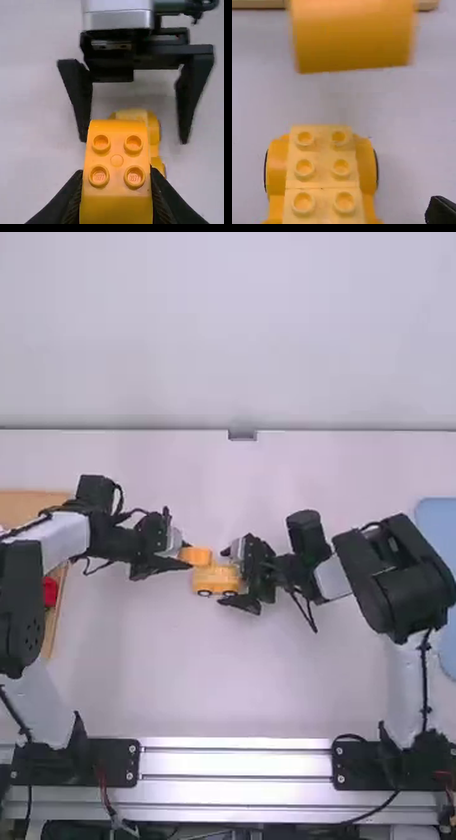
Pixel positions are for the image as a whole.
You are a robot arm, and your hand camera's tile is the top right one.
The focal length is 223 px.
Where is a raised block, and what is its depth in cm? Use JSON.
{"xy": [353, 29], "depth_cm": 6.0}
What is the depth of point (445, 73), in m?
0.23
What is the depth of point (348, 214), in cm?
8.5
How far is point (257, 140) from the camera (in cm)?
16.3
